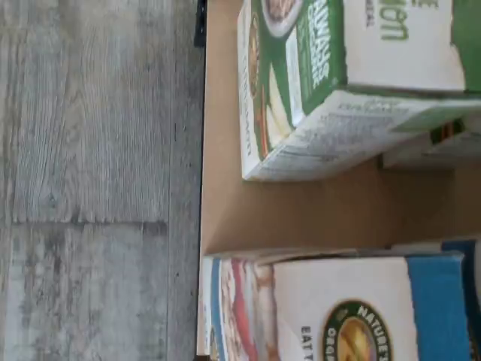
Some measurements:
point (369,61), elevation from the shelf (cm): 20.2
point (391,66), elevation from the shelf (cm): 20.1
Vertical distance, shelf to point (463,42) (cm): 20.0
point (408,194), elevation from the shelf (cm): 0.0
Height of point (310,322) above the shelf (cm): 20.2
